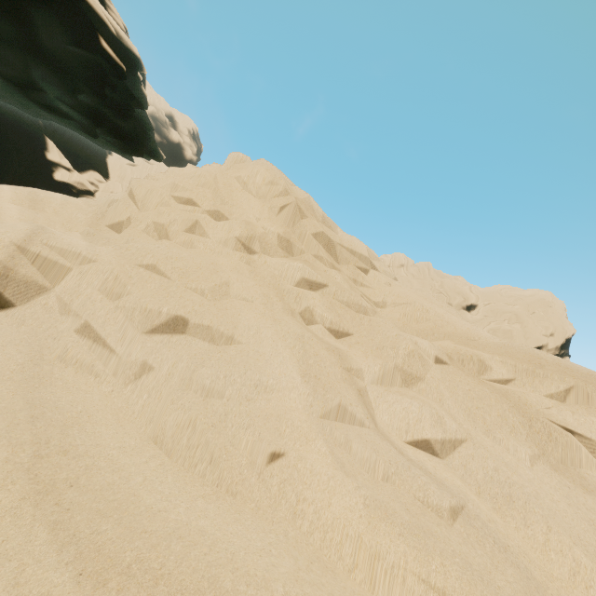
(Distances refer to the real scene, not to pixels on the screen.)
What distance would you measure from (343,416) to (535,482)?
128cm

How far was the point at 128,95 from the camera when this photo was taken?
1198 centimetres

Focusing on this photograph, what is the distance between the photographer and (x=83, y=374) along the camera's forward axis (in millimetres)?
2061

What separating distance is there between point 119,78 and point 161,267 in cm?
1264

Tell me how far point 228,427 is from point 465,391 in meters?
1.91

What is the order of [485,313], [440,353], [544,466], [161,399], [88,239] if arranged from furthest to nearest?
1. [485,313]
2. [88,239]
3. [440,353]
4. [544,466]
5. [161,399]

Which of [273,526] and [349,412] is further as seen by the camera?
[349,412]

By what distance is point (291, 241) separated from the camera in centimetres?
385

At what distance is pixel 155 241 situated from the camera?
322cm

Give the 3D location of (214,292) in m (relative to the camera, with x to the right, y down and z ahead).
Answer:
(-0.71, -0.04, 2.54)

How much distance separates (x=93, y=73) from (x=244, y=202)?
11.3 m

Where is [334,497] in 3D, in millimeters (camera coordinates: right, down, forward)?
(195, 1058, 1578)

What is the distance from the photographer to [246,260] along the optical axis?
10.8 feet

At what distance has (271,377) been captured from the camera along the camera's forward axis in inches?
80.5

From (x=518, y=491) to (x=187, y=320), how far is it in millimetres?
2453

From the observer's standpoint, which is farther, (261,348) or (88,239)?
(88,239)

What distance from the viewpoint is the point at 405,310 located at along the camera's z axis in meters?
3.79

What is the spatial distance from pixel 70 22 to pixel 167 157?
75.5 meters

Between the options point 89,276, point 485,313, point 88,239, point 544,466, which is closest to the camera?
point 544,466

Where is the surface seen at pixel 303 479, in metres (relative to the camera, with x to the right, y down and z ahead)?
(0.03, 0.99, 1.63)

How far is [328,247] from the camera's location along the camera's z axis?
161 inches

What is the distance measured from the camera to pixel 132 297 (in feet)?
7.71

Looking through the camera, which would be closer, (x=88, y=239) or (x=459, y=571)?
(x=459, y=571)
